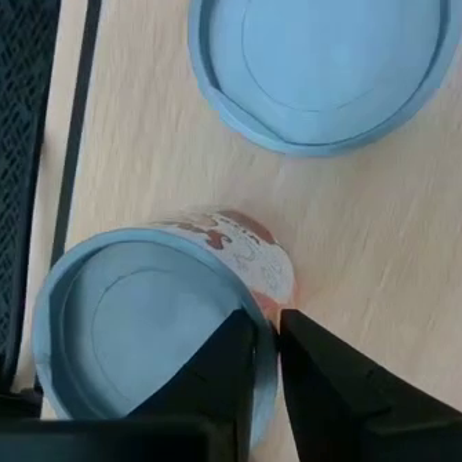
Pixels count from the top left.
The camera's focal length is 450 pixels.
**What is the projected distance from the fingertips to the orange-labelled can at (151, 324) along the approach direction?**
0.7 cm forward.

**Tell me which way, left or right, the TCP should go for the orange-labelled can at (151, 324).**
Left!

